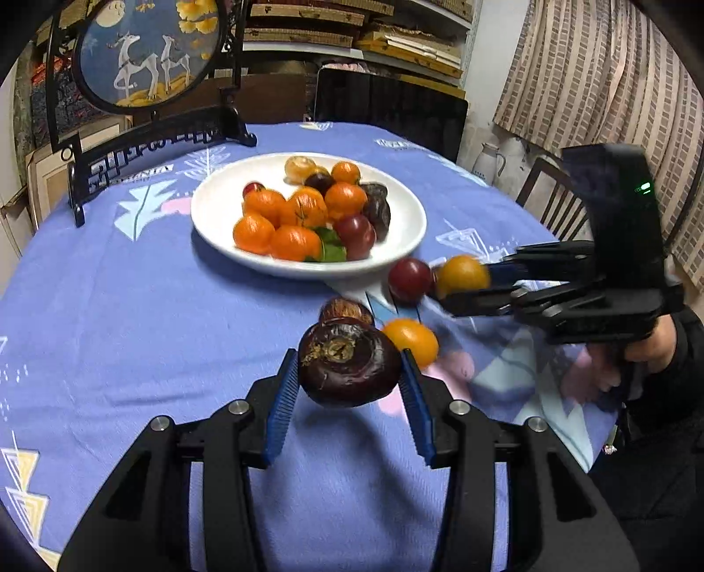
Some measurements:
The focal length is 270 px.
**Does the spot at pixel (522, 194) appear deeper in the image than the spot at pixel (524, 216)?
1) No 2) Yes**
2

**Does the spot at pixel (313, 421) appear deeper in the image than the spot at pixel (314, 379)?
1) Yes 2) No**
1

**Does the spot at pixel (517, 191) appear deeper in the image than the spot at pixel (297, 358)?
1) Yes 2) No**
1

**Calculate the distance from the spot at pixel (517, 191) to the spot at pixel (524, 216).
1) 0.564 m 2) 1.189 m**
2

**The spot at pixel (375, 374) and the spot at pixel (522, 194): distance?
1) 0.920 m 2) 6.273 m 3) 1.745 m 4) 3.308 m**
1

